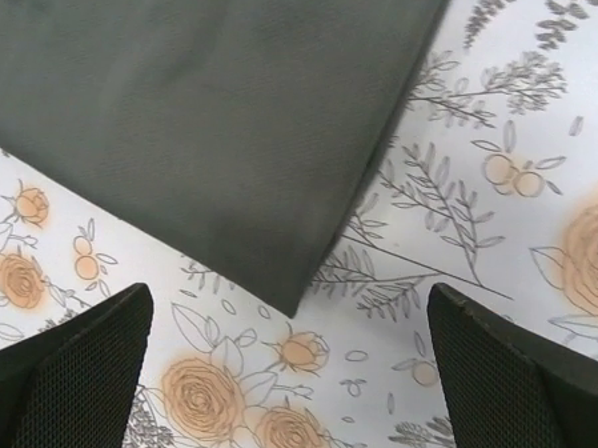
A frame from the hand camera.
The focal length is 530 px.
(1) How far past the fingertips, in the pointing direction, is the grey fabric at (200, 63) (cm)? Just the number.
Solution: 9.1
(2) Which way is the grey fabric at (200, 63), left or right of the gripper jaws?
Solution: left
